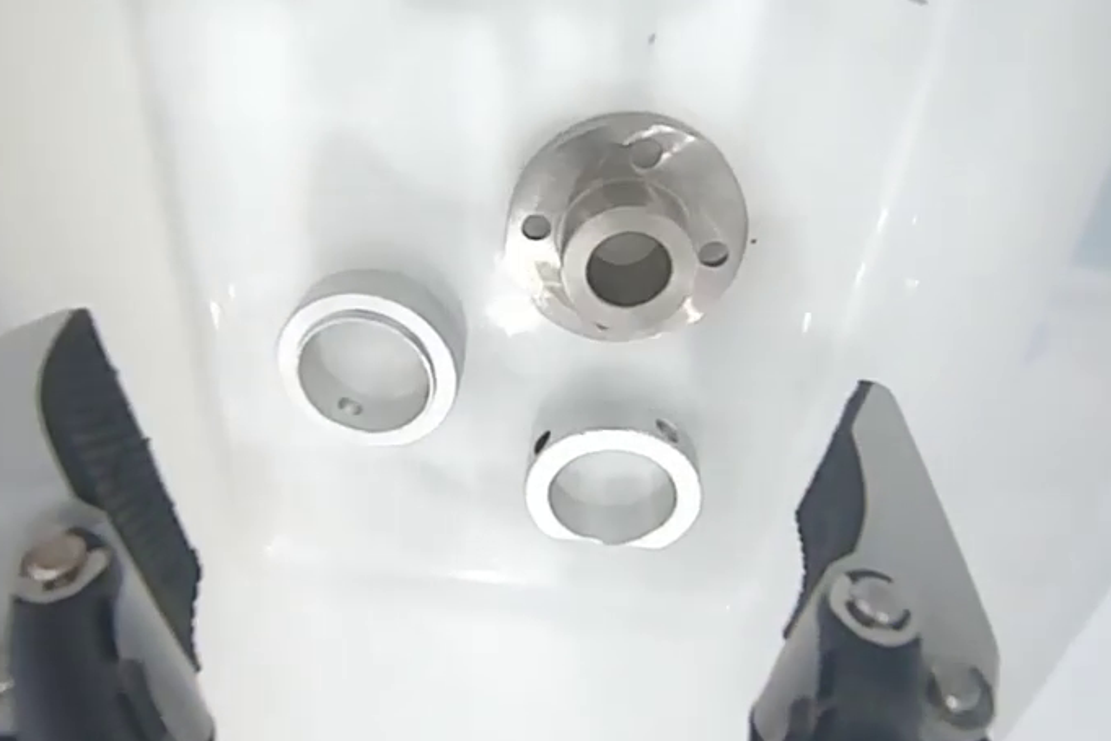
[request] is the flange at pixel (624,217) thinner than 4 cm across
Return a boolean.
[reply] False
